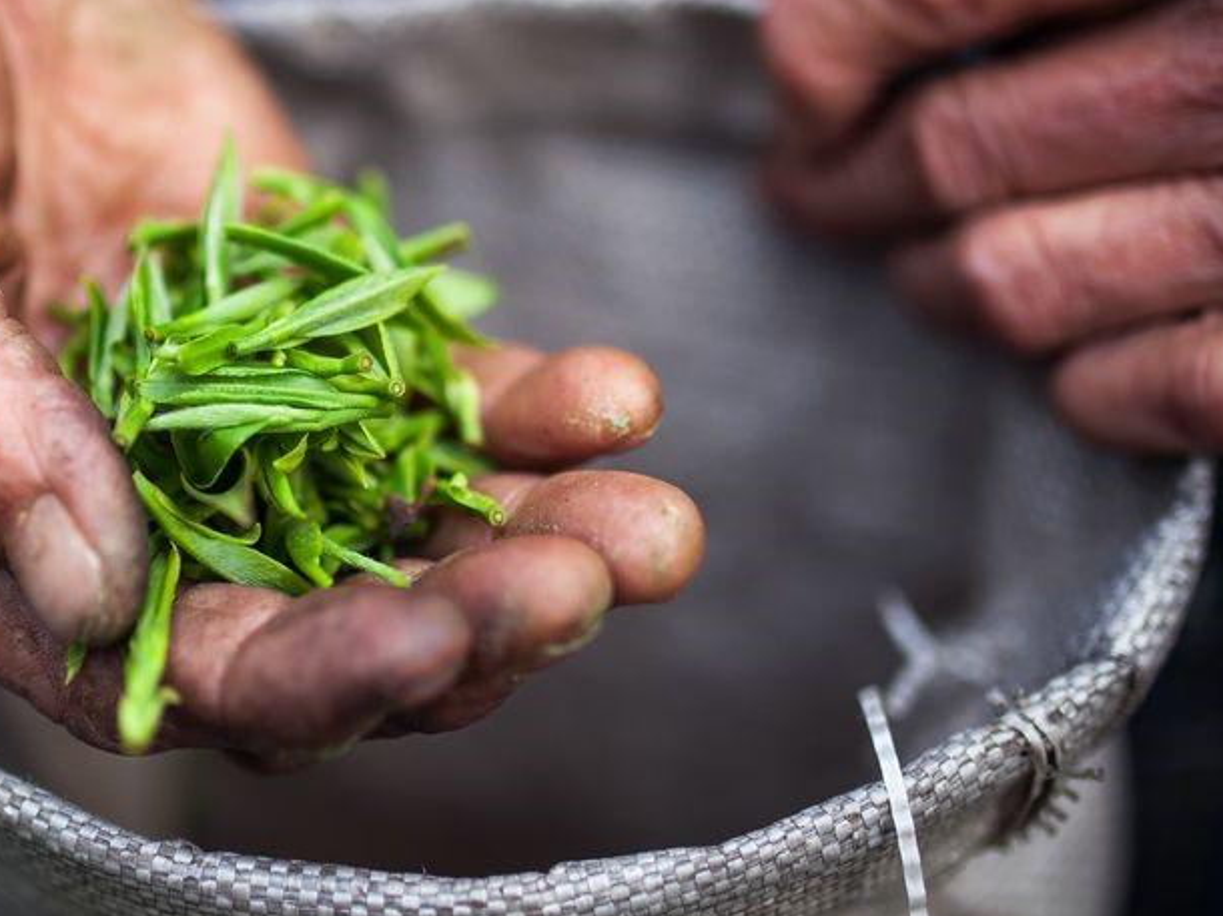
I'm wondering whether the pile of green tea leaf @ column 279, row 393 is less wide than 1 inch. Reply YES or NO.
NO
How much is the distance from the pile of green tea leaf @ column 279, row 393 to the plastic drawstring @ column 909, row 876? No need to be exact. Use a full sentence.
As the crow flies, the pile of green tea leaf @ column 279, row 393 to the plastic drawstring @ column 909, row 876 is 4 inches.
